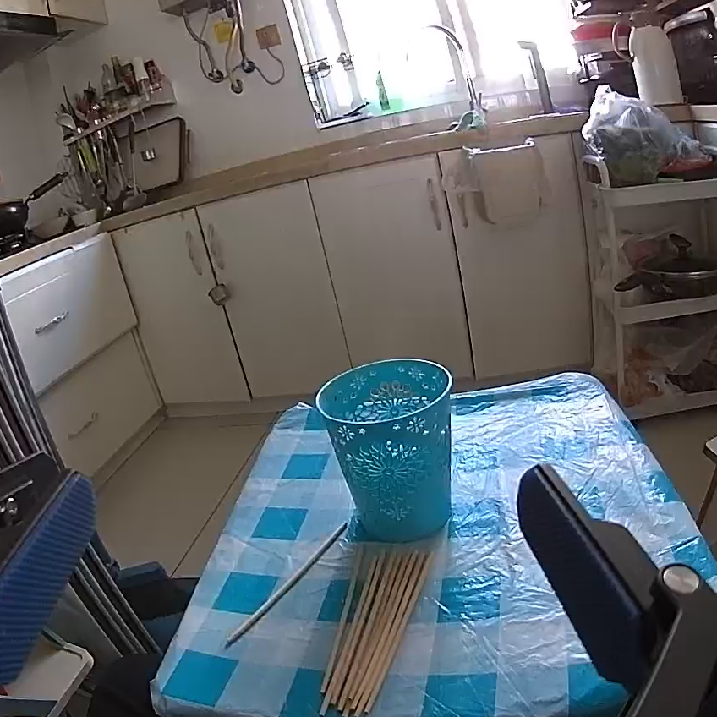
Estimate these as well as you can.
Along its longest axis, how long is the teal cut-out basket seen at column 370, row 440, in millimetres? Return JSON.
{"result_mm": 191}
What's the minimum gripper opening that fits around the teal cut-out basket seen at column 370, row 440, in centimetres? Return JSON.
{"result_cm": 11.0}
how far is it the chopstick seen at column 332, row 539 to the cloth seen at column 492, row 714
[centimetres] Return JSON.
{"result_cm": 27.4}
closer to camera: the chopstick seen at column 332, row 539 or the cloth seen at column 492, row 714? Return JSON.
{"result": "cloth"}
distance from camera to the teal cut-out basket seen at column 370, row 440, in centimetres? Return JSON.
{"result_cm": 45.0}
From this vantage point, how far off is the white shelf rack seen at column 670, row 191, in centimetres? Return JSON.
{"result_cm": 90.1}
